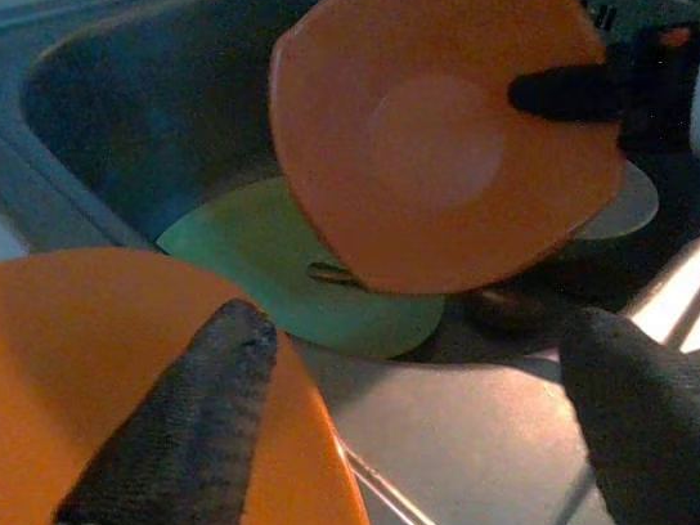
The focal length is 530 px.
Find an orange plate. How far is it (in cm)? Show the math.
Pixel: (438, 189)
Endpoints: (276, 138), (615, 138)
Size in pixels = 615 - 276 = 339 px
Physical size ≈ 19.0 cm
Distance from the camera = focal length * physical size / size in pixels = 530 * 19.0 / 339 = 29.7 cm
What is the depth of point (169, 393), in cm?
7.2
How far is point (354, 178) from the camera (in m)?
0.326
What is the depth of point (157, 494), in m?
0.060
